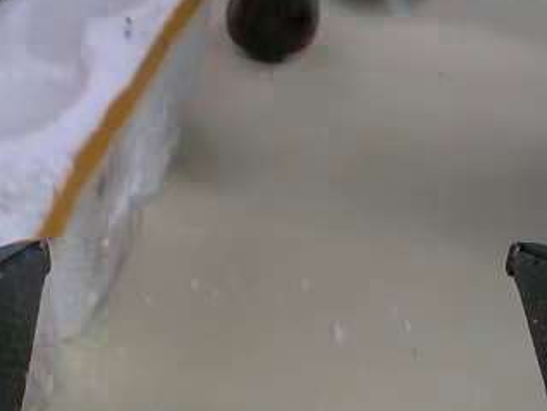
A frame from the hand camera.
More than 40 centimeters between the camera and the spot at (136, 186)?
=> No.
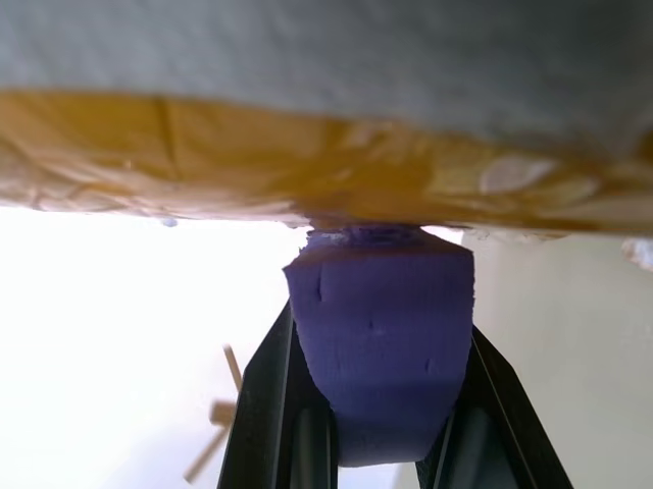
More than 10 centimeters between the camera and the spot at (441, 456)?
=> No.
